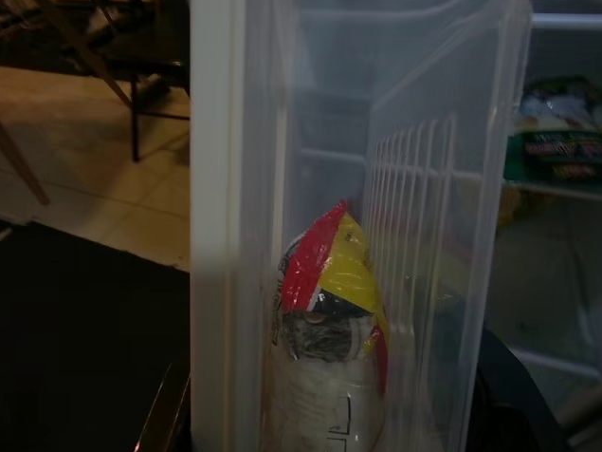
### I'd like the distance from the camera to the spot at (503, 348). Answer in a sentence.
From the viewpoint of this photo, the spot at (503, 348) is 74 mm away.

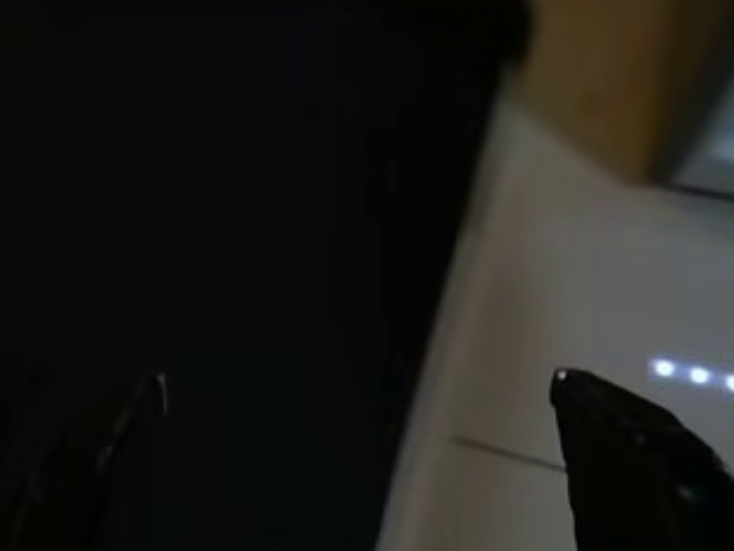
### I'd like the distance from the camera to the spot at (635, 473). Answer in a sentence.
From the viewpoint of this photo, the spot at (635, 473) is 89 mm away.

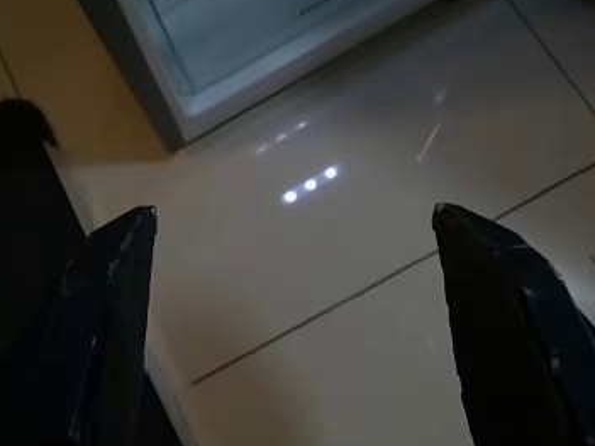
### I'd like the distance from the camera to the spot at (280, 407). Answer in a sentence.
From the viewpoint of this photo, the spot at (280, 407) is 727 mm away.

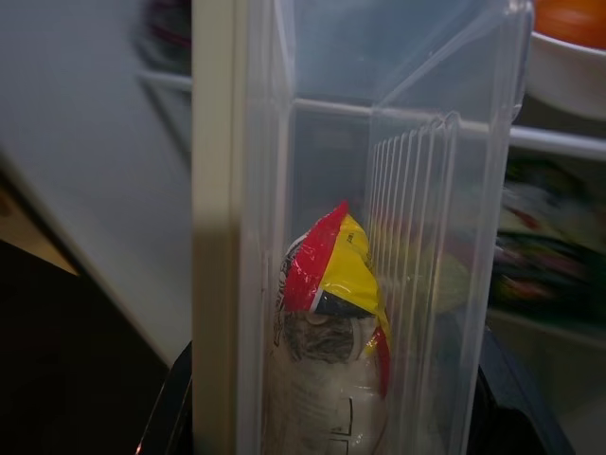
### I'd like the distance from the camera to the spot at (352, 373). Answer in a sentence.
From the viewpoint of this photo, the spot at (352, 373) is 82 mm away.

